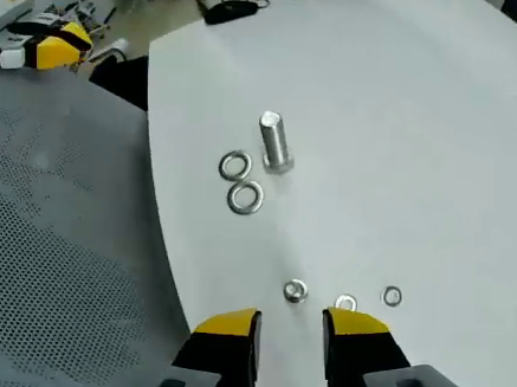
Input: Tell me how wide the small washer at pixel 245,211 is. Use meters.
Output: Around 0.036 meters, I'd say.
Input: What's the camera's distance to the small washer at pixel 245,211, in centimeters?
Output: The depth is 23.7 centimeters.
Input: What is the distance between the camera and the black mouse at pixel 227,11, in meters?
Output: I'd say 0.395 meters.
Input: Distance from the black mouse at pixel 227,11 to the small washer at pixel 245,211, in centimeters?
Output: About 43.2 centimeters, straight-line.
